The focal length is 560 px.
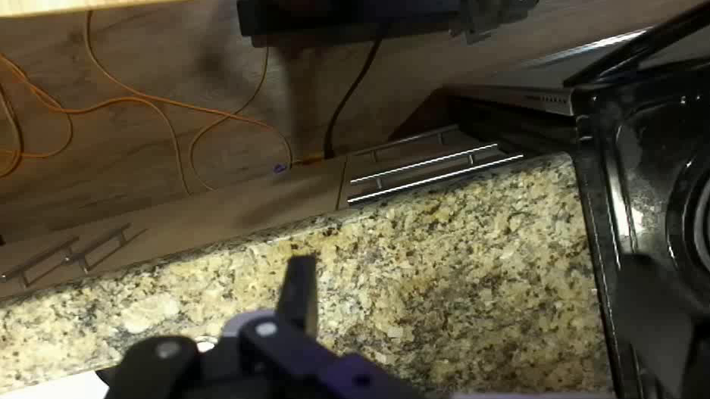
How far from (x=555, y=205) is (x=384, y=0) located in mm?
830

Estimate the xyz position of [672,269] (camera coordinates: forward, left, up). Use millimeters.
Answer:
(493, -286, -63)

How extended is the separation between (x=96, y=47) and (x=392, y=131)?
744 millimetres

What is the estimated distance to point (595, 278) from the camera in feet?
1.818

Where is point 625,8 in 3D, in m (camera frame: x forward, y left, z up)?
(1.352, -0.654, 0.461)

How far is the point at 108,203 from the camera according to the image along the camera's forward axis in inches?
56.97

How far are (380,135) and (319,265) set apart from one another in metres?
0.881

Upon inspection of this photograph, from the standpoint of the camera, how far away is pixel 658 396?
0.518 metres

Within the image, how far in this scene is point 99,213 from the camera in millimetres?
1451

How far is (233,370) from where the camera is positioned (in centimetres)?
11.0

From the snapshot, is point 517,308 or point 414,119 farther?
point 414,119

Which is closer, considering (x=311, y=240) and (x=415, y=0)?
(x=311, y=240)

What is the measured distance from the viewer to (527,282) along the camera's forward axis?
1.826ft

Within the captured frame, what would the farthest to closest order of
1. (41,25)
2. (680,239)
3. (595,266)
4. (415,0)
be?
1. (41,25)
2. (415,0)
3. (595,266)
4. (680,239)

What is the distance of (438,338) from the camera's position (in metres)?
0.570

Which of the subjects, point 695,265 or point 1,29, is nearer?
point 695,265

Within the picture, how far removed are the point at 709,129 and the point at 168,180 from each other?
124.2cm

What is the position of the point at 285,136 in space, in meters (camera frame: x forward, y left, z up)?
(1.405, 0.174, 0.157)

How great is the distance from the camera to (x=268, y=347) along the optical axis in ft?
0.357

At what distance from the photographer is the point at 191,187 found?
1436mm

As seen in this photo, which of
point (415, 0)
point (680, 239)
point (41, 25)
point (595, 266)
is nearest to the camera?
point (680, 239)

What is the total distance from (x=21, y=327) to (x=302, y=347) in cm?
58.0

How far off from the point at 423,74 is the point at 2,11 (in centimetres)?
101.2
